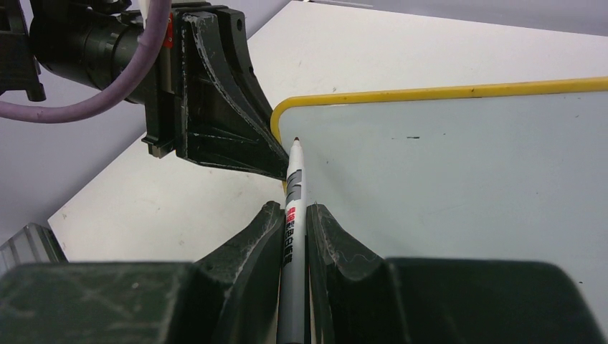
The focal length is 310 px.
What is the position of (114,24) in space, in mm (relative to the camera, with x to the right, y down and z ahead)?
(-126, -99, 207)

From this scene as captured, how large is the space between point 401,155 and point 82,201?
1.929 feet

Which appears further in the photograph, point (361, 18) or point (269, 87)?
point (361, 18)

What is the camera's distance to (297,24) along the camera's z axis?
0.696 meters

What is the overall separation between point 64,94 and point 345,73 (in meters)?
0.488

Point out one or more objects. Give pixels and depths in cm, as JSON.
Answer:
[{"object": "marker", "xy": [294, 183], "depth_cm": 15.8}]

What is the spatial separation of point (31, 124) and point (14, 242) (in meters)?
0.215

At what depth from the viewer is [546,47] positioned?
0.441 metres

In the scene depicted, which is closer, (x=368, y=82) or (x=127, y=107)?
(x=368, y=82)

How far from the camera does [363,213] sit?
235 mm

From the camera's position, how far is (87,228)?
0.513 metres

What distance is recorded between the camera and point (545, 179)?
0.176 m

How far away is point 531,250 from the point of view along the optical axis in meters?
0.200

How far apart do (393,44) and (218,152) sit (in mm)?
447

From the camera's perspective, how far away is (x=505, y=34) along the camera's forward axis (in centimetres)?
48.3

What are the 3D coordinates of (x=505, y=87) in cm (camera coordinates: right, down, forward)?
(10.7, -4.4, 16.2)

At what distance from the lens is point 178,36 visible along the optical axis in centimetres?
18.4

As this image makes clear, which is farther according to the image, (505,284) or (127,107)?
(127,107)
